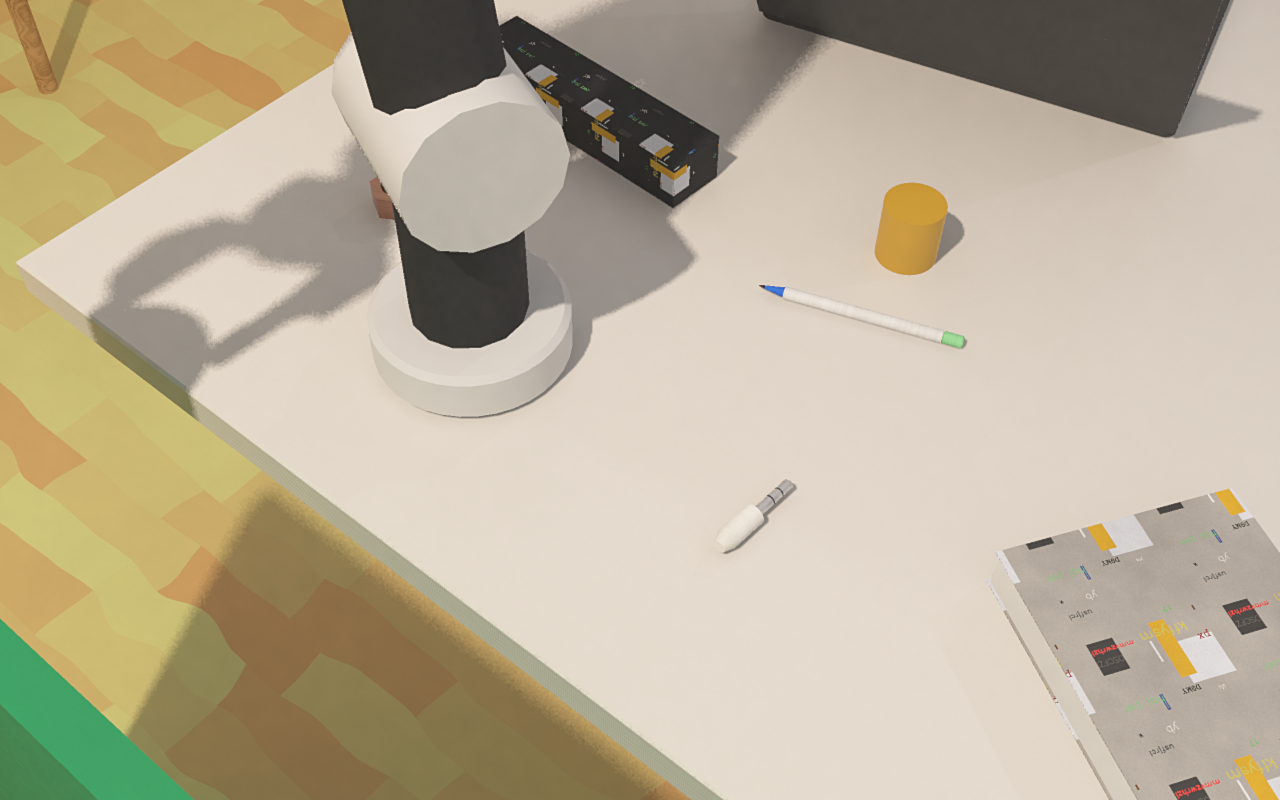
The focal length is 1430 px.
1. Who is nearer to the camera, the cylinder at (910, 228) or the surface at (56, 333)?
The cylinder at (910, 228).
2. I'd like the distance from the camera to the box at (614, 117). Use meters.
Approx. 0.967 meters.
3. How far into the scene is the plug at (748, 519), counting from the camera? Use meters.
Approx. 0.783 meters.
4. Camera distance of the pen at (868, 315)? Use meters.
Approx. 0.892 meters.
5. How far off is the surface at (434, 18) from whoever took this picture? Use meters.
Approx. 0.659 meters.
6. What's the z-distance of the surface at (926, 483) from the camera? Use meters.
Approx. 0.816 meters.
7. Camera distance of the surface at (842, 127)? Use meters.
Approx. 1.022 meters.
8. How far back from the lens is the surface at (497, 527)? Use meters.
Approx. 0.793 meters.
